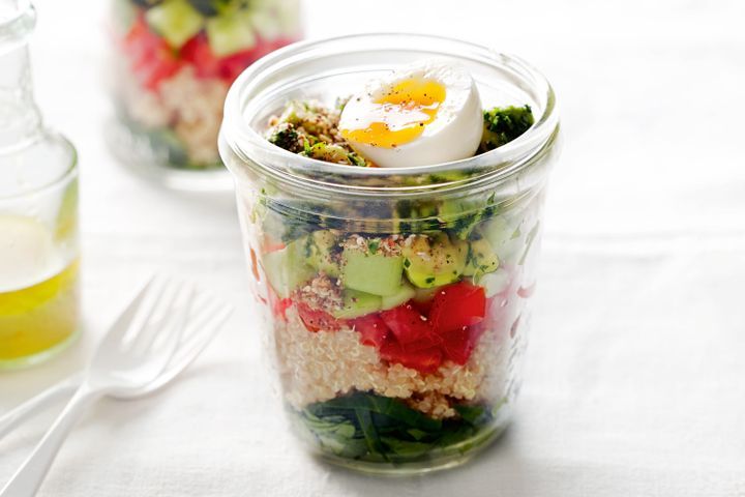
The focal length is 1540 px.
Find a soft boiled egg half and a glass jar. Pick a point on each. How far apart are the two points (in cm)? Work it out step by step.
Soft boiled egg half: at (415, 117), depth: about 48.1 cm
Glass jar: at (391, 261), depth: about 45.9 cm
Gap in the image plane: about 4.5 cm
Depth gap = 48.1 - 45.9 = 2.2 cm
Straight-line distance = sqrt(gap in the image plane^2 + depth gap^2) = sqrt(4.5^2 + 2.2^2) = 5.0 cm
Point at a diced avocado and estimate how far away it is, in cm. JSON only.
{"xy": [435, 260], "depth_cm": 45.8}
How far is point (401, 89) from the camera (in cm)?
49.4
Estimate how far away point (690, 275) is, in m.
0.611
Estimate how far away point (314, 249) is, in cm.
46.7
